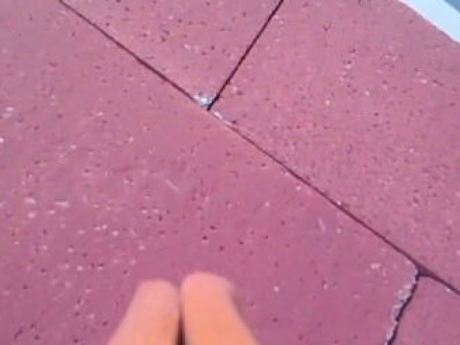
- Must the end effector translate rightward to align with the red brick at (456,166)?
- yes
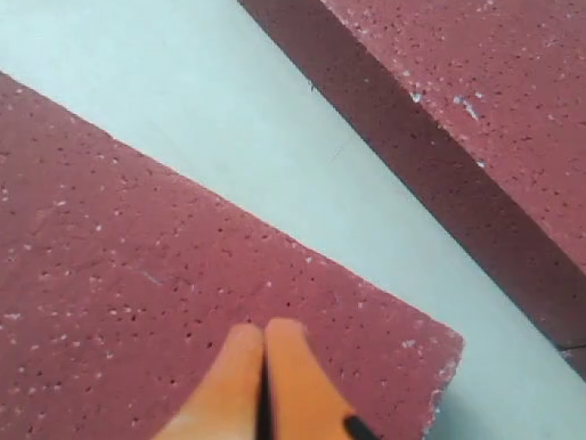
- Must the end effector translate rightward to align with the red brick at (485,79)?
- yes
